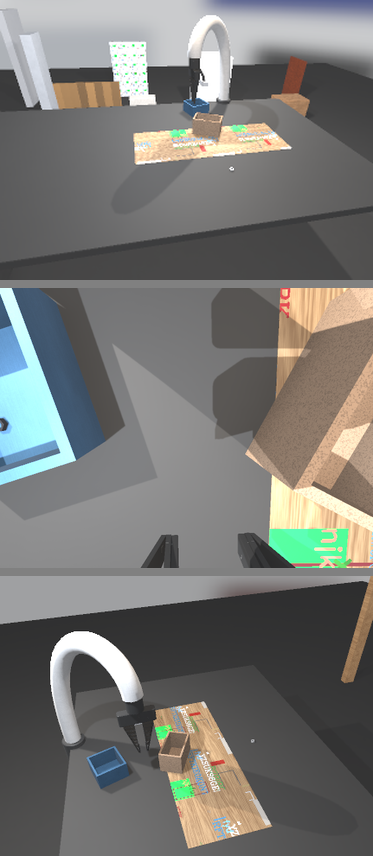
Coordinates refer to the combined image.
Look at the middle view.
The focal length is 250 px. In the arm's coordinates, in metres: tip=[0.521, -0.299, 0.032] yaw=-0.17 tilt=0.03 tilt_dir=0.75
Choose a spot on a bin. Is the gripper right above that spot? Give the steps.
Bin: at (329, 408)
Where the gripper would land: (187, 460)
Error right in the picture ≈ 0.068 m
Error up in the picture ≈ 0.043 m
Picture right, in the arm's axes = (cos(yaw), sin(yaw)) = (cos(-0.17), sin(-0.17)) = (0.986, -0.169)
Picture up, in the arm's axes = (-sin(yaw), cos(yaw)) = (0.169, 0.986)
Move = error right * picture right + error up * picture up = 0.068 * (0.986, -0.169) + 0.043 * (0.169, 0.986) = (0.074, 0.031) m
Target = tip + move = (0.521, -0.299) + (0.074, 0.031) = (0.595, -0.268) m
Length of the move = sqrt(0.074^2 + 0.031^2) = 0.080 m
Lined up (within 0.02 m)? 0.080 >= 0.02, so no
